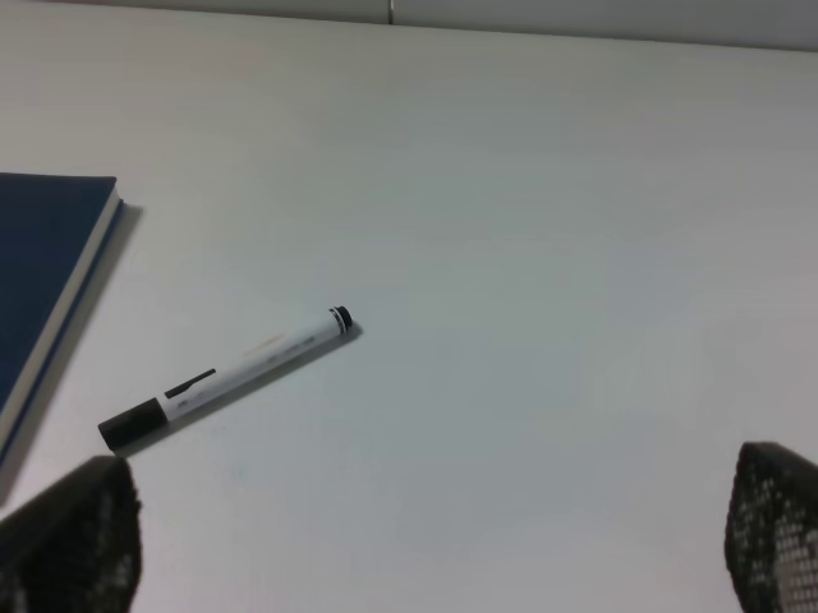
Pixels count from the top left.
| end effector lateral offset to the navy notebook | 22 cm to the left |
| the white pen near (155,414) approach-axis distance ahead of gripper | 25 cm |
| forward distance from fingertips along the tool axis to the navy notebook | 36 cm |
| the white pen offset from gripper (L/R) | 13 cm to the left |
